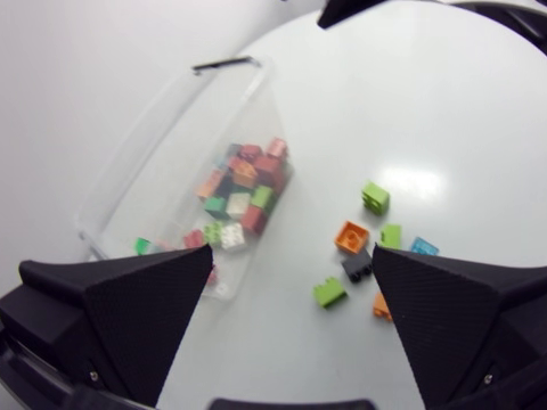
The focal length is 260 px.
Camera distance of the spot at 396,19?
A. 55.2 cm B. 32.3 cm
A
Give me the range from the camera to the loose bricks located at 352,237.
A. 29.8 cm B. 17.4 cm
A
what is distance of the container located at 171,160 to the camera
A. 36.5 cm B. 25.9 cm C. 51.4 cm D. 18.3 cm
A
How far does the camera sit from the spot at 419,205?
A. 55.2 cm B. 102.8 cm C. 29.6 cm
C
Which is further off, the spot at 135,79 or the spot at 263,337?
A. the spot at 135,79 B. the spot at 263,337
A
